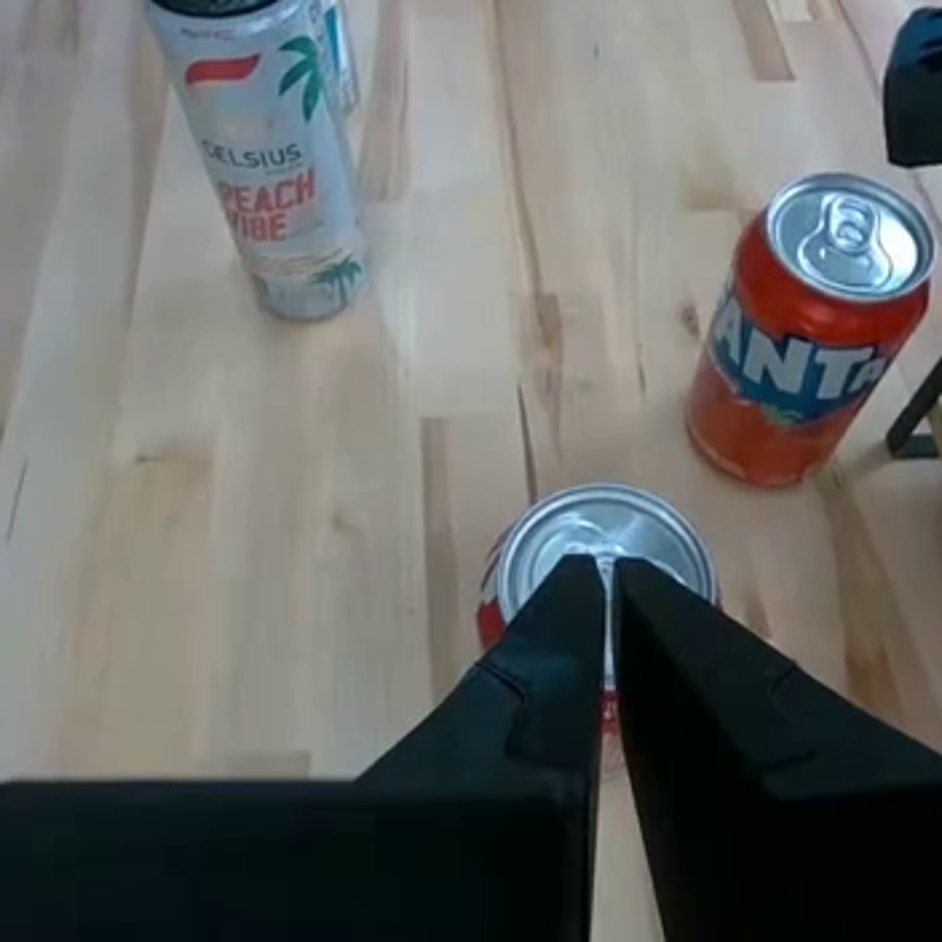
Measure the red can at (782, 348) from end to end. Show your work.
Actual size: about 12.2 cm
Endpoints: (709, 457), (889, 191)
Apparent size = sqrt((889 - 709)^2 + (457 - 191)^2) = 321 px
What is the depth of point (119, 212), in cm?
43.2
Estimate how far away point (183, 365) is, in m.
0.389
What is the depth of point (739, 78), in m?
0.496
